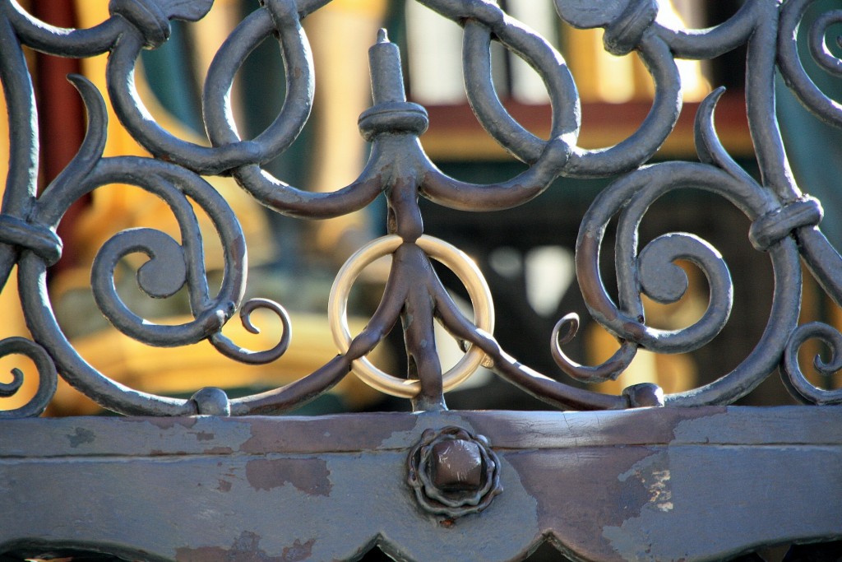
What's the as-the-crow-flies distance from the metal ring at pixel <441, 256> to the iron finial spike at pixel <386, 71>? Give it in centimetres. Answer in a sentence. -> They're about 12.9 cm apart.
Could you tell me whether the curled iron tendril at pixel <252, 328> would fit into a gap 7 cm wide? True or false? -> True
Wider than 5 cm? I mean the square metal bolt head. True or false? -> False
Does a 25 cm opening suffice to grasp the metal ring at pixel <441, 256> across its width? True or false? -> True
The iron finial spike width? Give it in centimetres. Tell me briefly. -> 1.9 cm
